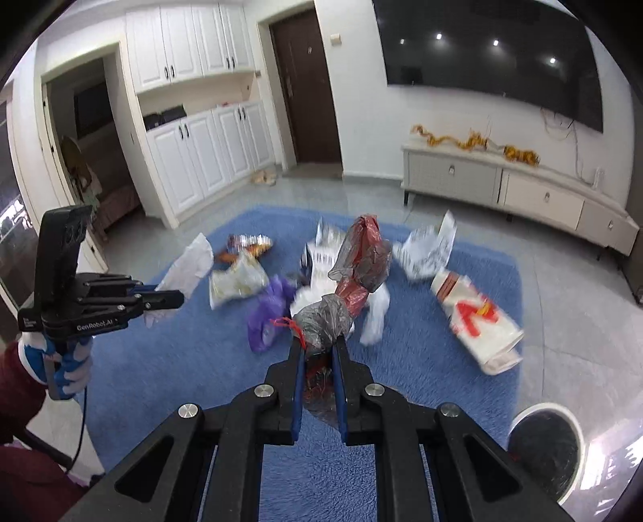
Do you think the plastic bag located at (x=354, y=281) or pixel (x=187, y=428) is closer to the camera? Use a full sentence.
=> Of the plastic bag located at (x=354, y=281) and pixel (x=187, y=428), the one in front from the camera's view is pixel (x=187, y=428).
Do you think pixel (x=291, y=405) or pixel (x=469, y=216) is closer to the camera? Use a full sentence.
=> Of pixel (x=291, y=405) and pixel (x=469, y=216), the one in front from the camera's view is pixel (x=291, y=405).
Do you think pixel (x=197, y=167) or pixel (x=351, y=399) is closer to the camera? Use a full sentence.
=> Of pixel (x=197, y=167) and pixel (x=351, y=399), the one in front from the camera's view is pixel (x=351, y=399).
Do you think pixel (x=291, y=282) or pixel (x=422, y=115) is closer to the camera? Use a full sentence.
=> Of pixel (x=291, y=282) and pixel (x=422, y=115), the one in front from the camera's view is pixel (x=291, y=282).
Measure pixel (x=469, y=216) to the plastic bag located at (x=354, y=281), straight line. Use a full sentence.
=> The direct distance between pixel (x=469, y=216) and the plastic bag located at (x=354, y=281) works out to 158 centimeters.
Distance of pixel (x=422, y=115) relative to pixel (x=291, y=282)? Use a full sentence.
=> Measured in 3D, the distance from pixel (x=291, y=282) to pixel (x=422, y=115) is 164 centimeters.
